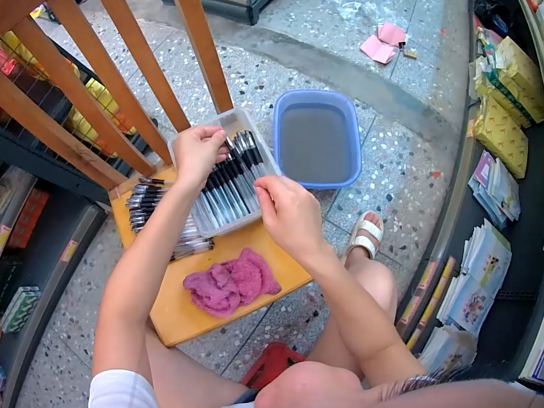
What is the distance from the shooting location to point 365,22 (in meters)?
1.102

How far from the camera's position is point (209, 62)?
0.414 meters

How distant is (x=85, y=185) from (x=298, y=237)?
66.6cm

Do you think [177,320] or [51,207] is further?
[51,207]

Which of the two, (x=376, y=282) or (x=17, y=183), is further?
(x=17, y=183)

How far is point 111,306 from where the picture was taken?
28.8 cm

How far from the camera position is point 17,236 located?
66.2cm

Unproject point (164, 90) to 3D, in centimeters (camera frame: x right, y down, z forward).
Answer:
(-16.7, -17.9, 38.6)

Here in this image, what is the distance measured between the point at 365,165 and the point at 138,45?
84.2cm

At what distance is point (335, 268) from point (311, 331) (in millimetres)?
608

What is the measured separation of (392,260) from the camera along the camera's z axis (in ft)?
2.912

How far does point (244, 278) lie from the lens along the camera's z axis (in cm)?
47.5

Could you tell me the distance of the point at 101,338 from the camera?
26.0 cm

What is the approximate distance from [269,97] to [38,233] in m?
1.055

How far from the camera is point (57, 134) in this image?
35.9 centimetres

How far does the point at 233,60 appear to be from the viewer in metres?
1.062

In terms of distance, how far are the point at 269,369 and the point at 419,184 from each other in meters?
0.811

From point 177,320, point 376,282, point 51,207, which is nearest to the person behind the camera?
point 376,282

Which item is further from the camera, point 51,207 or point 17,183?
point 51,207

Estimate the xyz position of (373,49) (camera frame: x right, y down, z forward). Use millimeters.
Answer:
(476, -673, 1028)

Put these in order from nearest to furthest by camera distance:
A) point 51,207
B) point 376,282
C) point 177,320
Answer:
point 376,282
point 177,320
point 51,207

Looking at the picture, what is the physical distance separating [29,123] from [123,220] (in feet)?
0.926

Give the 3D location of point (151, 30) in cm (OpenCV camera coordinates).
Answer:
(-60.5, -90.5, 112.5)
